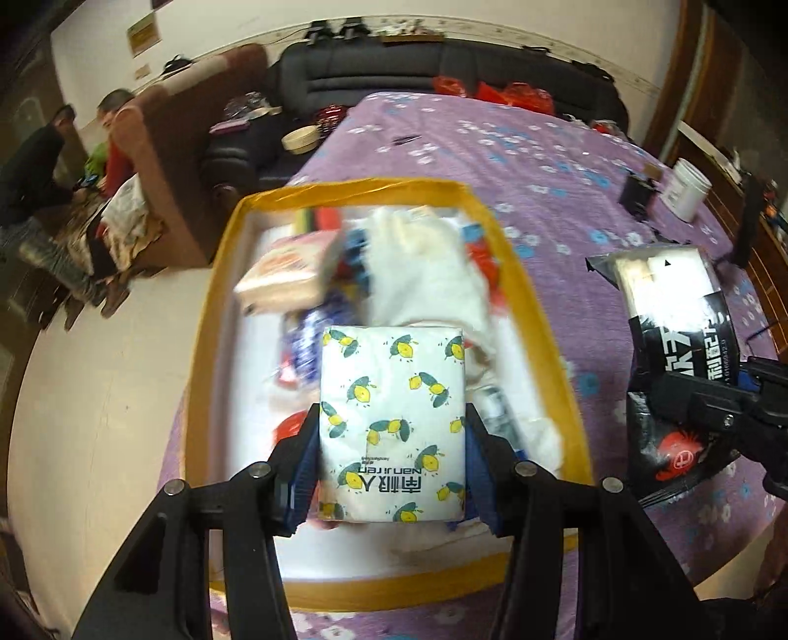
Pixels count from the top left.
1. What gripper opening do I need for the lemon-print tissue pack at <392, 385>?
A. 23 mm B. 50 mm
B.
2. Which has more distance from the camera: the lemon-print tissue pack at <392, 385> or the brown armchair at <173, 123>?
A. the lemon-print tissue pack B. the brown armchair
B.
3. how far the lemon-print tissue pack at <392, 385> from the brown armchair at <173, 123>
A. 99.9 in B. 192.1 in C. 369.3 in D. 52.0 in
D.
